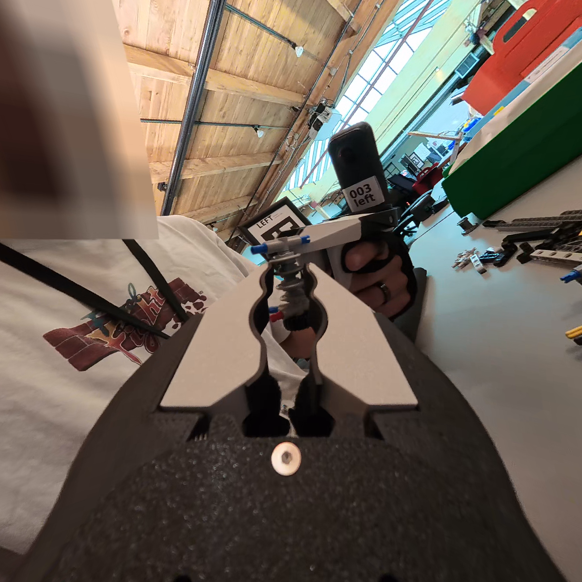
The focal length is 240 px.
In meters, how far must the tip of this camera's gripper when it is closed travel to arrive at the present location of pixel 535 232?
0.295

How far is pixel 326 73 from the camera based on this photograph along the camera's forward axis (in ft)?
14.442

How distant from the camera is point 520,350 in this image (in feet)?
0.575

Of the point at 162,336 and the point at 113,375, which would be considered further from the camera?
the point at 162,336

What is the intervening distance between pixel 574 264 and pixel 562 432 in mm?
153

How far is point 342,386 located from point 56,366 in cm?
27.6

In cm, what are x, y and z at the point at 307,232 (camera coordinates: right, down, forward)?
(1.1, -4.0, 16.7)

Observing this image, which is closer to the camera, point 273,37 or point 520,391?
point 520,391

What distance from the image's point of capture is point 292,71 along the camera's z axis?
398.4cm

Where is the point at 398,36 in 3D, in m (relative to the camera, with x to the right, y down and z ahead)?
(2.127, -5.058, 4.848)

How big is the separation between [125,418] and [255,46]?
4471 mm

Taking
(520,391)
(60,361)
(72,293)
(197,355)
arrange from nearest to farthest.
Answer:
(197,355) < (520,391) < (60,361) < (72,293)

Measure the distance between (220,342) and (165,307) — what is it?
265 millimetres

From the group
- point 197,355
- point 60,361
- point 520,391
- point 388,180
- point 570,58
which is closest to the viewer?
point 197,355

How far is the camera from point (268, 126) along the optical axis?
4.641m

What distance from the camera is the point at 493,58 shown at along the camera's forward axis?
94.6 centimetres

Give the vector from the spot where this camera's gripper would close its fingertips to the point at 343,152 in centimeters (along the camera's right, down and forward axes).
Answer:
(5.4, -12.5, 9.5)

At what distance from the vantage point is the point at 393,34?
483.6 centimetres

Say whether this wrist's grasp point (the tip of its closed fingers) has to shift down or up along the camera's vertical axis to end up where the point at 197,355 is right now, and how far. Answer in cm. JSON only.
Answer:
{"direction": "down", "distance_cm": 3.6}

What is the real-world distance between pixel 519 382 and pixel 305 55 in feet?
17.654

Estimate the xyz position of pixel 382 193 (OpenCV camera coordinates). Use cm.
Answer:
(9.6, -10.2, 25.6)

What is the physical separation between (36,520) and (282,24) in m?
4.746

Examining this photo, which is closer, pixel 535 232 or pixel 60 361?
pixel 60 361

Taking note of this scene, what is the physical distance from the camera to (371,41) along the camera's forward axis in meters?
3.966

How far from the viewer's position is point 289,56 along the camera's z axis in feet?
12.161

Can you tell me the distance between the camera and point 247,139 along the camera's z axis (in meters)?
4.543

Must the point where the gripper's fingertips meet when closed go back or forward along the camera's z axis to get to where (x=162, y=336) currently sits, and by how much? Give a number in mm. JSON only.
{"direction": "forward", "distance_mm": 133}
